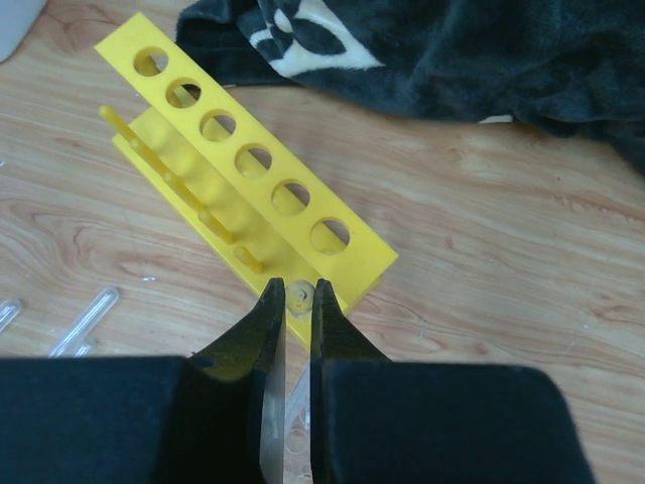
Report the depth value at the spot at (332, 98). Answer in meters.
It's about 0.340 m away.
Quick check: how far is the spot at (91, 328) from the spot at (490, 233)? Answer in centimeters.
Best guess: 31.9 cm.
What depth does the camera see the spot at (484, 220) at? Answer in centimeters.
About 31.5 cm.
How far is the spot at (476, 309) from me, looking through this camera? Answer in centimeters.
Estimated at 29.9 cm.
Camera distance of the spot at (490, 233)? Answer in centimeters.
Close to 31.3 cm.
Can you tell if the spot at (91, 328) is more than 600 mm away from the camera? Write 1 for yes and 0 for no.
0
